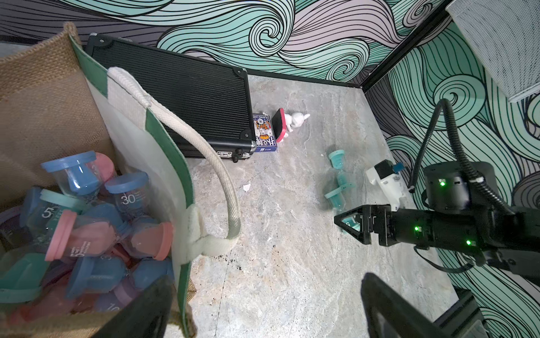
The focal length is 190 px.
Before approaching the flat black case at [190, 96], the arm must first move 149 millimetres to the left and 45 millimetres up.
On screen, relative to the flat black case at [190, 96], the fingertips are lower.
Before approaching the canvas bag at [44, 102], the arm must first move 191 millimetres to the left and 66 millimetres up.
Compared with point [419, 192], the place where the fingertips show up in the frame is lower.
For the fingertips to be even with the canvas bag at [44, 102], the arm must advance 108 millimetres.
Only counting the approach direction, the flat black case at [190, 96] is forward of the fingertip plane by 331 millimetres.
